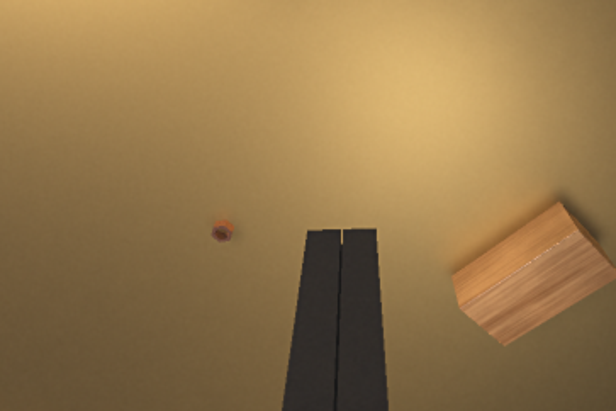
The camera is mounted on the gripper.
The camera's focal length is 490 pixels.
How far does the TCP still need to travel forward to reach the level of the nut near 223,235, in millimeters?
About 151mm.
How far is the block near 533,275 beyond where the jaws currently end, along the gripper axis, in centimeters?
About 12.0cm.
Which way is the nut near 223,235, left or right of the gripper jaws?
Left.
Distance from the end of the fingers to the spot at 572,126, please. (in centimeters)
About 20.5cm.
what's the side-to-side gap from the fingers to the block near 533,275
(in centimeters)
Right by 11.6cm.
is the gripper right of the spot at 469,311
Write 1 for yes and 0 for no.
0
